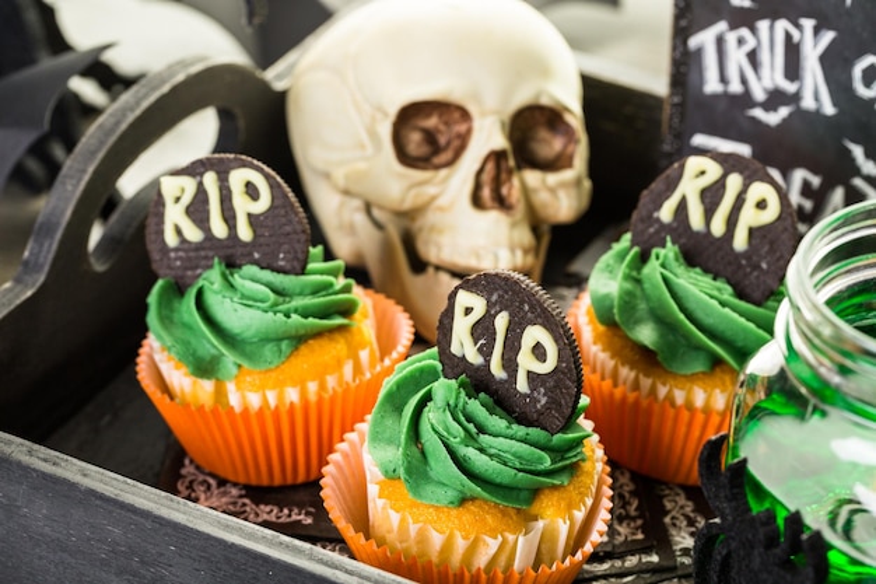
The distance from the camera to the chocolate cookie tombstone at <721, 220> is 42.6 cm.
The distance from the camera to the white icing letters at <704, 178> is 42.6 cm.
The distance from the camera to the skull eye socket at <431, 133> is 47.3 cm.
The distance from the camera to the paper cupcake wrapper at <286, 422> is 43.2 cm.
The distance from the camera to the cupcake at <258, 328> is 42.6 cm.
